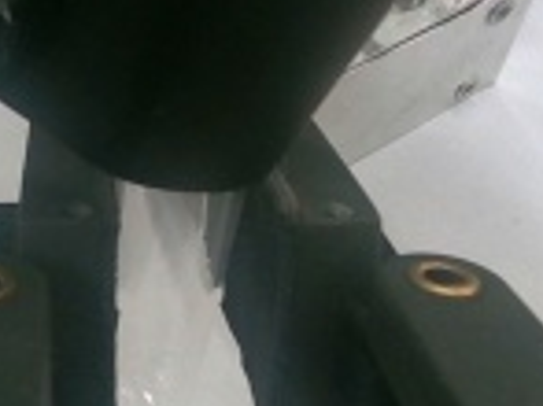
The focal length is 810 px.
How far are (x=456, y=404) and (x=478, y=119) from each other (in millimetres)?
206

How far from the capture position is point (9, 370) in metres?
0.060

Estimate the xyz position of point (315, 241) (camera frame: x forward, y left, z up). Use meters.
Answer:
(0.079, -0.004, -0.004)

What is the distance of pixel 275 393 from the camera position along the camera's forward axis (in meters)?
0.084

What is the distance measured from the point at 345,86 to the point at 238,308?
0.126 metres

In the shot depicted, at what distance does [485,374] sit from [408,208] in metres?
0.173

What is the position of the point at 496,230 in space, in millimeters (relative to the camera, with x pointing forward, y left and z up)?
(236, -59, -7)

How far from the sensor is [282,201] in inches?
3.20

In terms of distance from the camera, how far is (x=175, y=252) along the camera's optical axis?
0.089 m

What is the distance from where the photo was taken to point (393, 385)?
0.072m

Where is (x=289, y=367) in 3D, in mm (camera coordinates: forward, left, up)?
(83, -1, -16)

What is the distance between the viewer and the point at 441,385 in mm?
65

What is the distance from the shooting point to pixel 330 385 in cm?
8.5

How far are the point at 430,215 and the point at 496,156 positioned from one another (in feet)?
0.101

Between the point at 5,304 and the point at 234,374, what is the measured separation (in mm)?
141

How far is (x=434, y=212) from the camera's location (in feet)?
0.781

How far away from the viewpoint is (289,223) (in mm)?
79
